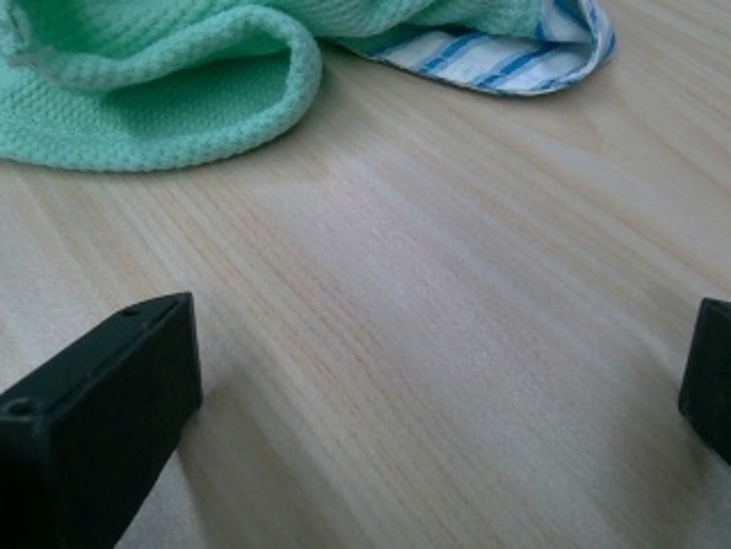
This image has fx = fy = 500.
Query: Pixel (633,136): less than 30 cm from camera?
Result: yep
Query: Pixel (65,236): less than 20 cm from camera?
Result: yep
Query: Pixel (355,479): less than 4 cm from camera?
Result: nope
